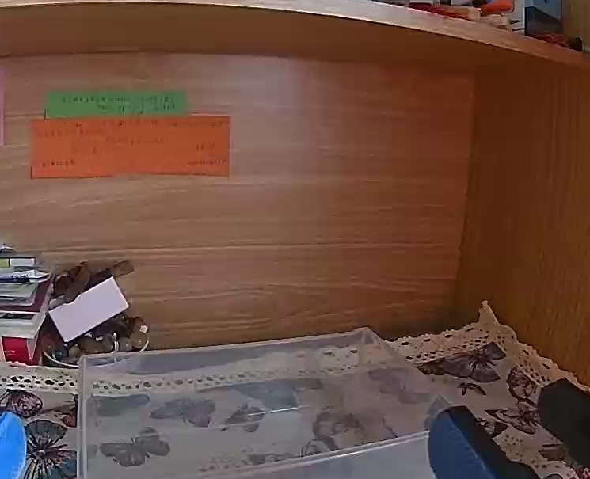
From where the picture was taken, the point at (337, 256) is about 23 in away.
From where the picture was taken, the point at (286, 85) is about 20 in away.
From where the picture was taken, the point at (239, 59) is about 19 in away.
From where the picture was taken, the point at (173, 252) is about 20 in away.
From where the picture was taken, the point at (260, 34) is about 15 in away.
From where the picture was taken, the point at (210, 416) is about 16 in away.
